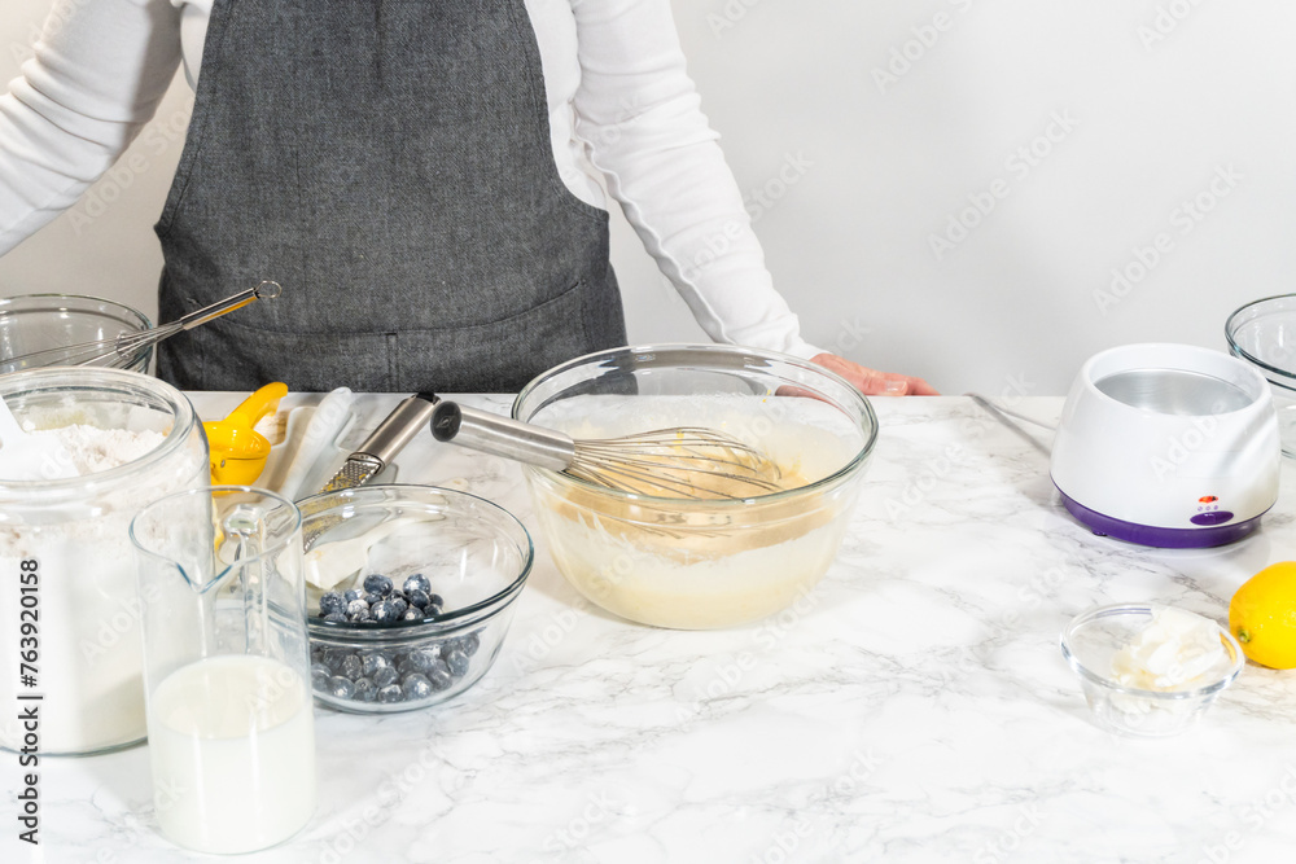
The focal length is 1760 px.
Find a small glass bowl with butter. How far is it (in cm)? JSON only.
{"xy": [1150, 666], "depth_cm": 97.7}
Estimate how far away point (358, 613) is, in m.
0.973
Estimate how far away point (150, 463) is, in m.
0.894
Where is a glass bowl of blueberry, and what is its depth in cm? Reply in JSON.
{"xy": [407, 592], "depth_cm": 99.7}
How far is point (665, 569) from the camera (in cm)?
102.0
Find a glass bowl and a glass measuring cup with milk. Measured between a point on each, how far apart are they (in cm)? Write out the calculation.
Glass bowl: at (694, 531), depth ≈ 100.5 cm
Glass measuring cup with milk: at (227, 669), depth ≈ 87.5 cm
Gap in the image plane ≈ 24.3 cm
Depth gap = 100.5 - 87.5 = 13.0 cm
Total distance = √(gap in the image plane² + depth gap²) = √(24.3² + 13.0²) = 27.6 cm
